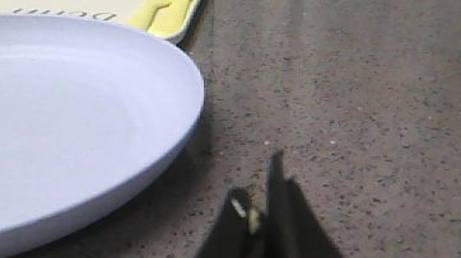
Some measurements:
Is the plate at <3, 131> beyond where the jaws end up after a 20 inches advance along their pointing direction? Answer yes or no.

no

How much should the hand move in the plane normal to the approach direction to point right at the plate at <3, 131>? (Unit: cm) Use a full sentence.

Aligning the claw with the plate at <3, 131> in the end effector's frame takes 13.0 centimeters to the left and 7.4 centimeters down.

